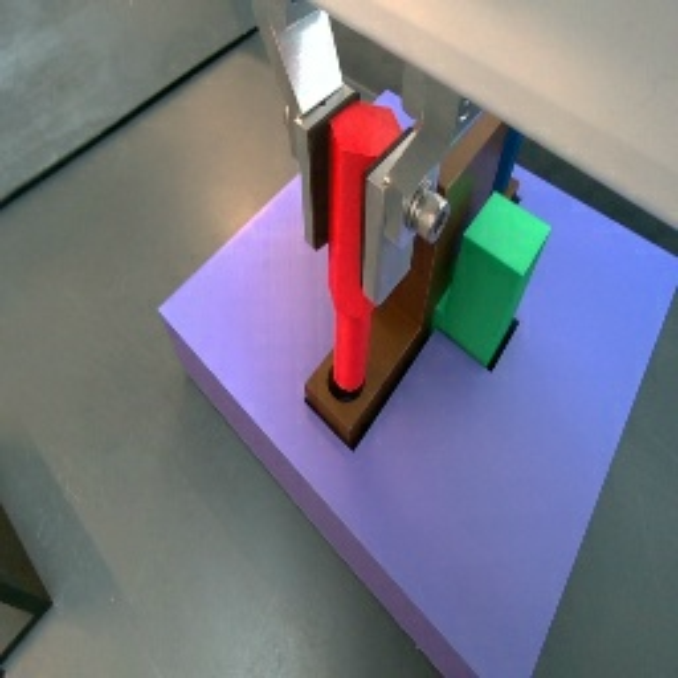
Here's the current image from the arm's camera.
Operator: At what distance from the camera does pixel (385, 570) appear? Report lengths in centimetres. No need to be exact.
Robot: roughly 18 centimetres
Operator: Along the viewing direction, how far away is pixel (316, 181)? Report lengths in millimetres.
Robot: roughly 136 millimetres
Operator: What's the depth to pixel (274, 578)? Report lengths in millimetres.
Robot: roughly 227 millimetres
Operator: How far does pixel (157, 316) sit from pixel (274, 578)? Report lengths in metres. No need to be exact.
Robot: roughly 0.17 metres
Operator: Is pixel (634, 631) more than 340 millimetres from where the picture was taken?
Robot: no
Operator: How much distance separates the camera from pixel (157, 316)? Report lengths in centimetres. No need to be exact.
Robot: roughly 31 centimetres
